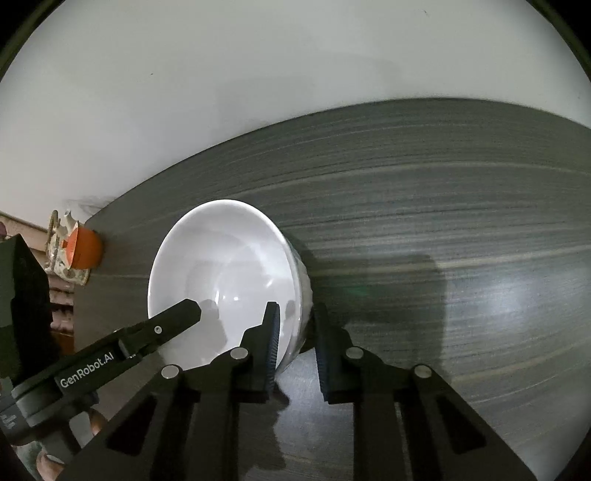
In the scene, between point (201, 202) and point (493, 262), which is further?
point (201, 202)

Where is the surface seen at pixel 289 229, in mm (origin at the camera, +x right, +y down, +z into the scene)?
(-6, -17, 180)

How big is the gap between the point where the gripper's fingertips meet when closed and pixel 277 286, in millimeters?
38

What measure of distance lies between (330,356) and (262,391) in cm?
2.8

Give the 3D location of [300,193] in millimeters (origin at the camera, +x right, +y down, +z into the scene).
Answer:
(3, -47, 182)

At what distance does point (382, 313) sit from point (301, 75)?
0.676ft

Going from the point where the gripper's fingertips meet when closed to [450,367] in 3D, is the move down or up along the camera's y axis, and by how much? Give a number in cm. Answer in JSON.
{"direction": "down", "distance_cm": 4.1}

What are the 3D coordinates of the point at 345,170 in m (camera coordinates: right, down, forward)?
(0.038, -0.064, 0.171)

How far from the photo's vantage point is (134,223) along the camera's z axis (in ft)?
0.940

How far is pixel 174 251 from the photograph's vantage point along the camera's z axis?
0.157 metres

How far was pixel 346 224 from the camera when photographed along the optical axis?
16.3cm

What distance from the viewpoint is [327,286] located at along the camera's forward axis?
0.159 m

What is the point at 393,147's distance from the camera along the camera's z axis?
6.27 inches

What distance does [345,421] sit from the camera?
13.2 cm

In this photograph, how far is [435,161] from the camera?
0.473ft

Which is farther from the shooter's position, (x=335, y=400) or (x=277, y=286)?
(x=277, y=286)

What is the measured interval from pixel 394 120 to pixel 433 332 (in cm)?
17.0

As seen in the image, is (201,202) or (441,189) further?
(201,202)

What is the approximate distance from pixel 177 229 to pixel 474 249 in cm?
21.0

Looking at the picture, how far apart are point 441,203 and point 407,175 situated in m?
0.033

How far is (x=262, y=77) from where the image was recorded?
163 millimetres

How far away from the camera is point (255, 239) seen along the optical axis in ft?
0.522

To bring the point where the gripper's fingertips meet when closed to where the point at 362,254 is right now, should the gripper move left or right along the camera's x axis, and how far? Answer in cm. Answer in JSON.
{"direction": "right", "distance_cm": 4.4}

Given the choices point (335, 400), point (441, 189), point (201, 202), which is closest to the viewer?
point (335, 400)

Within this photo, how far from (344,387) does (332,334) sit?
0.028m

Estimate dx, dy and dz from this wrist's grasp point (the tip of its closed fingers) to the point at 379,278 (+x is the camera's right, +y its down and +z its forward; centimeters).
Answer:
(5.4, -1.9, 1.7)

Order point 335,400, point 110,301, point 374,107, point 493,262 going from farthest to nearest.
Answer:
1. point 110,301
2. point 374,107
3. point 493,262
4. point 335,400
